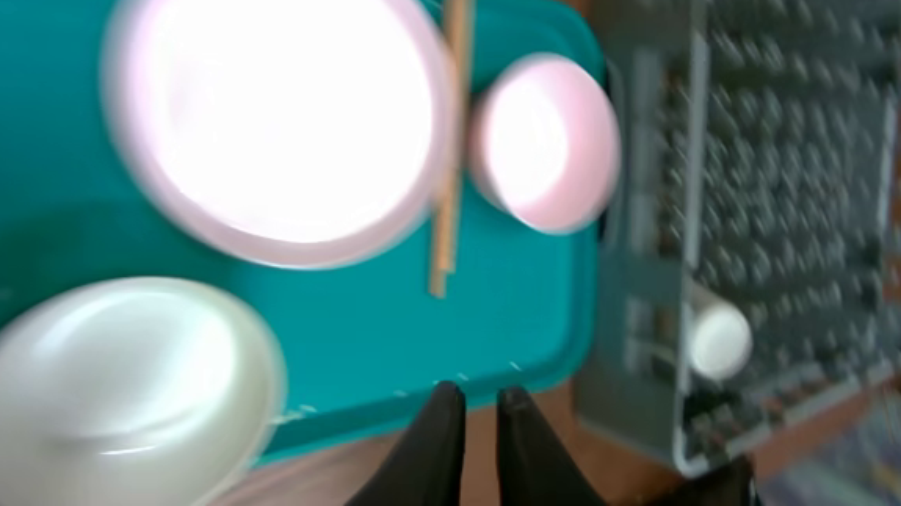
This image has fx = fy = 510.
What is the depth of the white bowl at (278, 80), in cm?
27.9
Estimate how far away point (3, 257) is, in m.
0.234
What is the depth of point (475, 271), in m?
0.382
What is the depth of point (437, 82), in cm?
33.5
